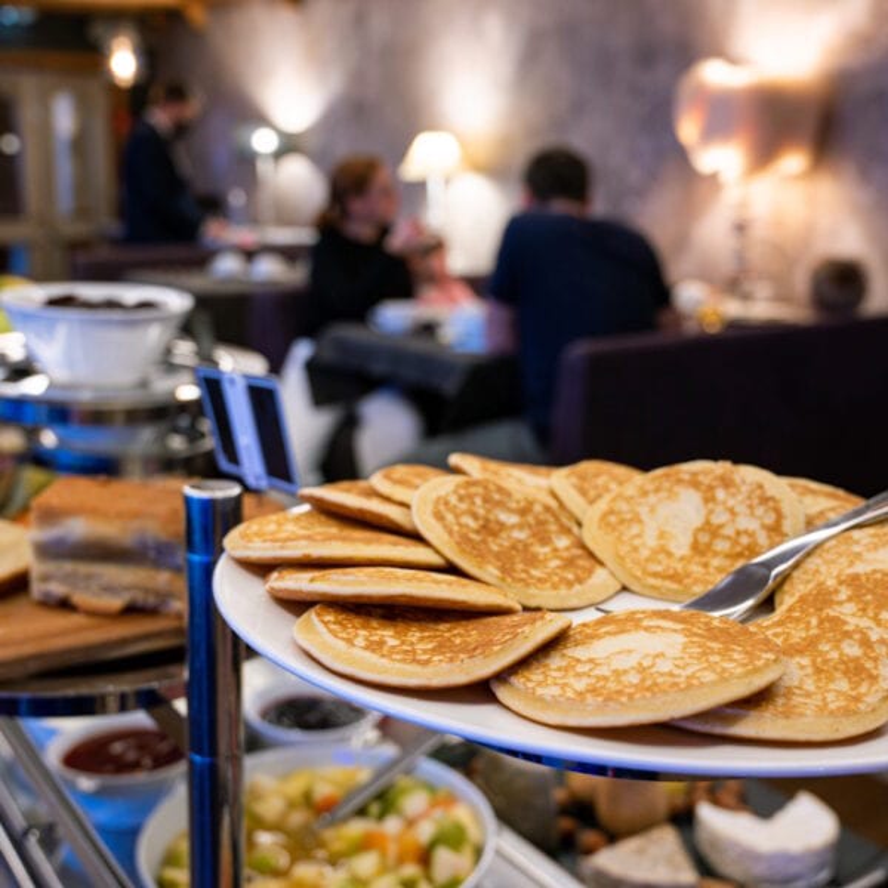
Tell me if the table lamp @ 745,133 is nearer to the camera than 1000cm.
Yes

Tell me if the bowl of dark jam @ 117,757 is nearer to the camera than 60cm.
No

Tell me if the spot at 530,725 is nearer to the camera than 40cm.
No

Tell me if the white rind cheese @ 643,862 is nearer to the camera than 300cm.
Yes

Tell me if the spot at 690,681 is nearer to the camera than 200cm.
Yes

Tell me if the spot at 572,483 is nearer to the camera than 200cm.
Yes

